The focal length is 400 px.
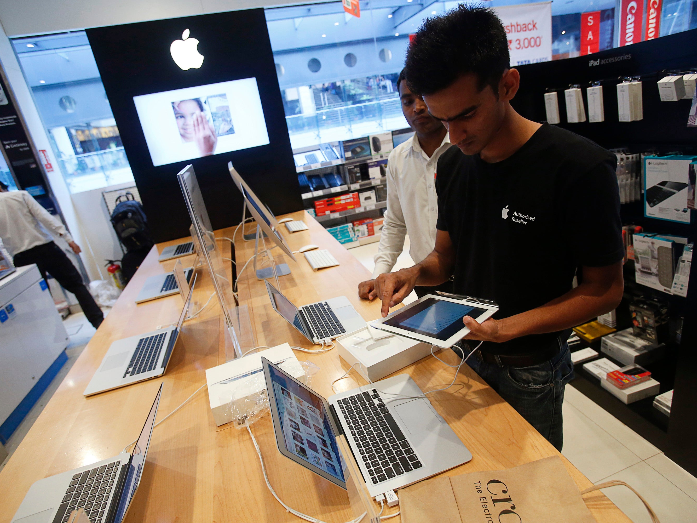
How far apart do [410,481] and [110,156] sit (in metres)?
6.02

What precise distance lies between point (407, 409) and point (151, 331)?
146 centimetres

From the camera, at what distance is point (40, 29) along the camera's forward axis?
14.4ft

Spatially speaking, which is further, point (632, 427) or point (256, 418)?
point (632, 427)

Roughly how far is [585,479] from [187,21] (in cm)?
389

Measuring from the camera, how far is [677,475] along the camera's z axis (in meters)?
1.85

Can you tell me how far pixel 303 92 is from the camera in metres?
6.04

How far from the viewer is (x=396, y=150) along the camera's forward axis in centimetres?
208

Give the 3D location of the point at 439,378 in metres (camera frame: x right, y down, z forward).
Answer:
(0.28, 0.36, 1.22)

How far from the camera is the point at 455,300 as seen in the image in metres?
1.11

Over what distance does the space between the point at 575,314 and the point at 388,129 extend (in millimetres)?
6016

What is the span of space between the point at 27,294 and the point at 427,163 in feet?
12.0

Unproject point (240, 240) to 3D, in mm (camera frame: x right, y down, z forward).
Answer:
(-893, -170, 3268)

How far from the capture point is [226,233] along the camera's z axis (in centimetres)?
360

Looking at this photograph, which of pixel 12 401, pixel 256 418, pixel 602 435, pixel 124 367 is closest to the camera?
pixel 256 418

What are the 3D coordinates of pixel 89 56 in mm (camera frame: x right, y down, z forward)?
(-3374, -2667, 5176)

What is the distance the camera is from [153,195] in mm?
3576

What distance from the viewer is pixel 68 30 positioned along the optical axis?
4438 mm

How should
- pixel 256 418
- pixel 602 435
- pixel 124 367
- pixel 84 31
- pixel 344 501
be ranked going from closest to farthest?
1. pixel 344 501
2. pixel 256 418
3. pixel 124 367
4. pixel 602 435
5. pixel 84 31

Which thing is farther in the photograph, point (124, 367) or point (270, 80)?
point (270, 80)

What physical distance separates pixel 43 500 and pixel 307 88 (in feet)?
19.7

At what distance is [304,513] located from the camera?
0.89 m
